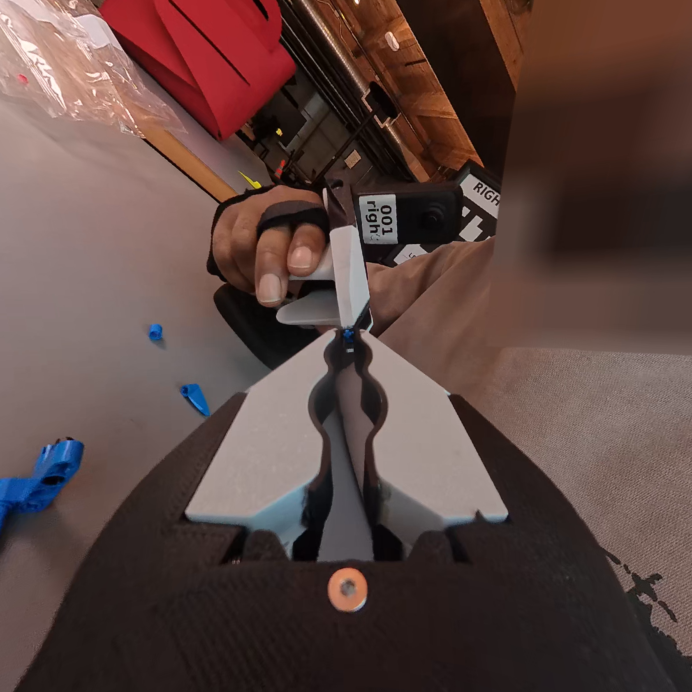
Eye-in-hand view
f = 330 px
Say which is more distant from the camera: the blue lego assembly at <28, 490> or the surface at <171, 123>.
The surface at <171, 123>, I'd say.
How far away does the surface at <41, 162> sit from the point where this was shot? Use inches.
Roughly 10.8 in.
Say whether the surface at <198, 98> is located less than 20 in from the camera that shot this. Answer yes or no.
no
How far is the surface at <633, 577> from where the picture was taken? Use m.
Its depth is about 0.166 m.
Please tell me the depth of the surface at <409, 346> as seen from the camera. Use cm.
The depth is 34.8 cm.
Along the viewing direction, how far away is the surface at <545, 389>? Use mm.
242 mm from the camera.
